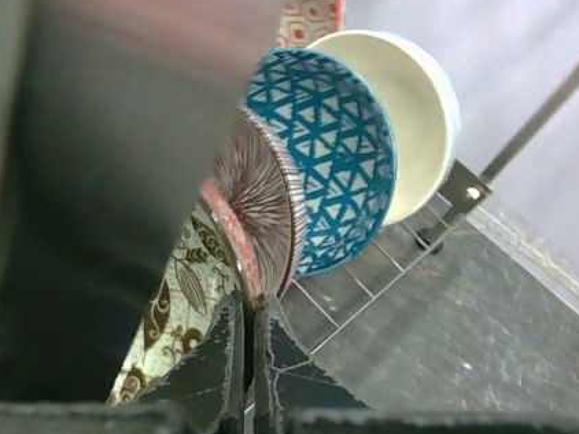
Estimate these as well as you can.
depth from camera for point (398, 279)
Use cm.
Its depth is about 40.5 cm.
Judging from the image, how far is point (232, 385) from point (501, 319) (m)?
Just about 0.390 m.
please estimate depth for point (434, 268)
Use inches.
Point (434, 268) sits about 17.1 in away.
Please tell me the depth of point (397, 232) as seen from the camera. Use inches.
The depth is 17.5 in.
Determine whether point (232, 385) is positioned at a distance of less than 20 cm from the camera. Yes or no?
yes
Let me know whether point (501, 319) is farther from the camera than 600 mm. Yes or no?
no
